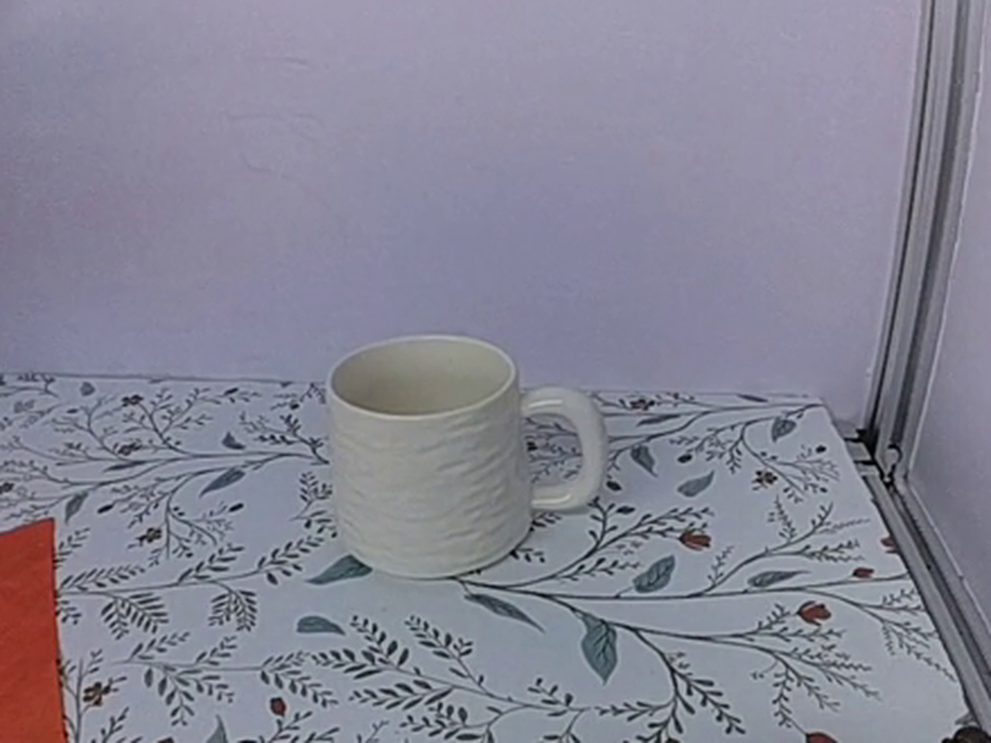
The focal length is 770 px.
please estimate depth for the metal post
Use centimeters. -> roughly 42.7 cm
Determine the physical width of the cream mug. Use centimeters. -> roughly 13.0 cm
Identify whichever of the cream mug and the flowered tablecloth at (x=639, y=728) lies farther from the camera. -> the cream mug
